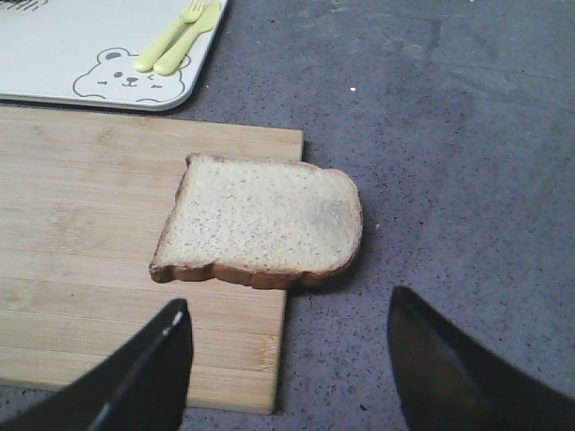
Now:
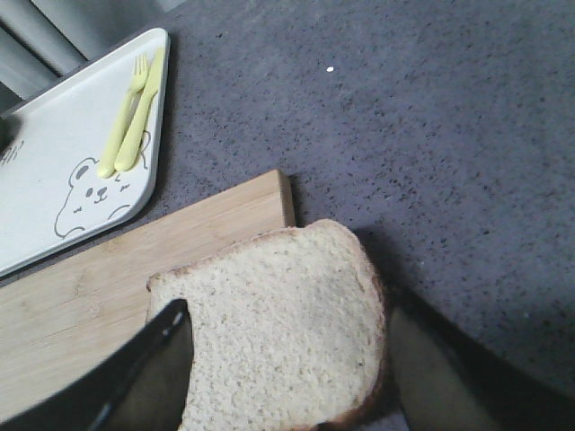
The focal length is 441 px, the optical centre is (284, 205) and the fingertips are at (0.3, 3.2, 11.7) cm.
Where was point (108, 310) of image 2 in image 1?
[131, 163]
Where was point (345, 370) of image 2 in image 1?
[328, 251]
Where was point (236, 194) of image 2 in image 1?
[266, 132]
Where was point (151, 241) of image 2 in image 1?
[183, 133]
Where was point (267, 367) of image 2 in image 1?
[276, 234]
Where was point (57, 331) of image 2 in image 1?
[72, 160]
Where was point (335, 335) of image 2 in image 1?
[327, 232]
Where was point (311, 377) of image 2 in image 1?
[305, 248]
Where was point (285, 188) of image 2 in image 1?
[303, 145]
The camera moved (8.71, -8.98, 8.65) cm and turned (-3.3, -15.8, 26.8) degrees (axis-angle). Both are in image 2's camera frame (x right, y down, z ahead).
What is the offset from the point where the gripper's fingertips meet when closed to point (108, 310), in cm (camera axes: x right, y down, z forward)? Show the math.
Same point in image 1: (131, 163)
Lens distortion: small
With the camera's turn undone = (131, 163) rotated by (3.3, 15.8, -26.8) degrees = (246, 184)
Parallax in x = 246 - 108 = 138 px
Pixels from centre = 246 - 284 = -38 px
Depth = (focal length * move right - pixels from centre * move ahead) / parallax = (441 * 8.71 - (-38) * 8.65) / 138 = (3841.11 - (-328.7)) / 138 = 4169.81 / 138 = 30.2 cm
Right of the camera = (x - centre x) * depth / focal length = (108 - 284) * 30.2 / 441 = -12.1 cm
Down from the camera = (y - centre y) * depth / focal length = (310 - 205) * 30.2 / 441 = 7.2 cm
From the fingertips = (right, down, depth) - fingertips = (-12.1, 7.2, 30.2) - (0.3, 3.2, 11.7) = (-12.4, 4.0, 18.5) cm
Between the fingers? no
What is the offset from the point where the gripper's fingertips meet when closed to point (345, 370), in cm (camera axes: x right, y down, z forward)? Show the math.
Same point in image 1: (328, 251)
Lens distortion: small
With the camera's turn undone = (328, 251) rotated by (3.3, 15.8, -26.8) degrees = (464, 173)
Parallax in y = 173 - 370 = -197 px
Pixels from centre = 173 - 205 = -32 px
Depth = (focal length * move down - pixels from centre * move ahead) / parallax = (441 * (-8.98) - (-32) * 8.65) / (-197) = (-3960.18 - (-276.8)) / (-197) = -3683.38 / (-197) = 18.7 cm
Right of the camera = (x - centre x) * depth / focal length = (345 - 284) * 18.7 / 441 = 2.6 cm
Down from the camera = (y - centre y) * depth / focal length = (370 - 205) * 18.7 / 441 = 7.0 cm
From the fingertips = (right, down, depth) - fingertips = (2.6, 7.0, 18.7) - (0.3, 3.2, 11.7) = (2.3, 3.8, 7.0) cm
Between the fingers? no
